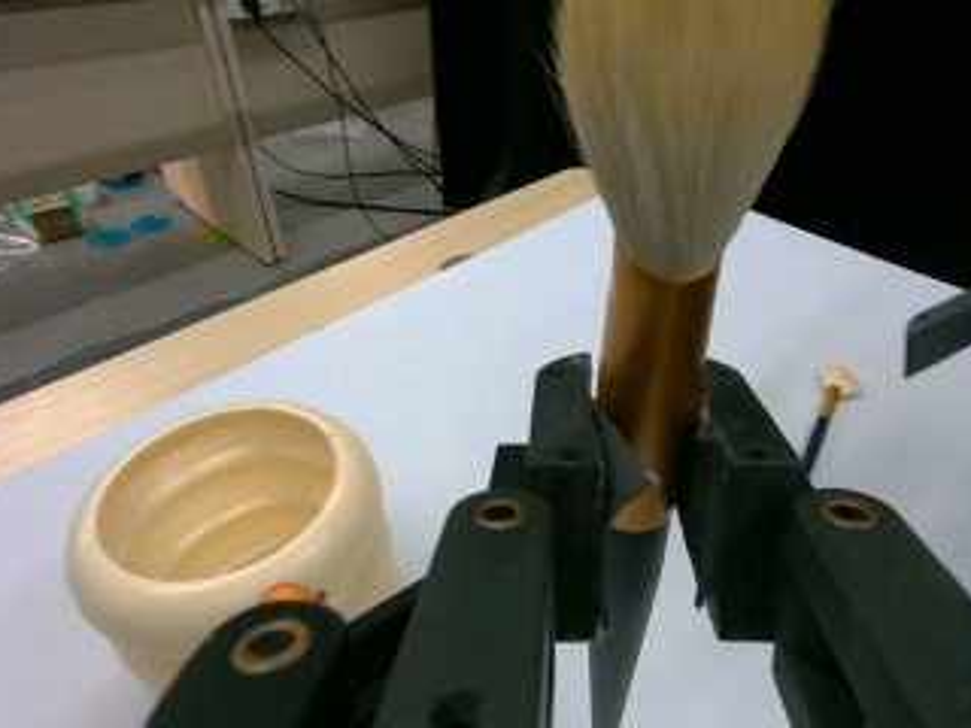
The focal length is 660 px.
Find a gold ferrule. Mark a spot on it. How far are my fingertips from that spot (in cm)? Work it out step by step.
Where the fingertips would meet: pixel (635, 408), depth ≈ 11.4 cm
Gold ferrule: pixel (656, 307), depth ≈ 8.4 cm
Ahead = object depth - fingertip depth = 8.4 - 11.4 = -3.0 cm
Right of the fingertips ≈ 0.0 cm
Down from the fingertips ≈ -1.5 cm
Straight-line distance = √(ahead² + right² + down²) = √((-3.0)² + 0.0² + (-1.5)²) = 3.4 cm
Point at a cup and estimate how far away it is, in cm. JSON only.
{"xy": [232, 511], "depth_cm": 28.0}
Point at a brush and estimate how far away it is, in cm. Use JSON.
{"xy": [684, 71], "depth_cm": 6.5}
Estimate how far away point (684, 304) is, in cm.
8.4
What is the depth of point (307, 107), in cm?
161.3
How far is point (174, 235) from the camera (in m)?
1.854
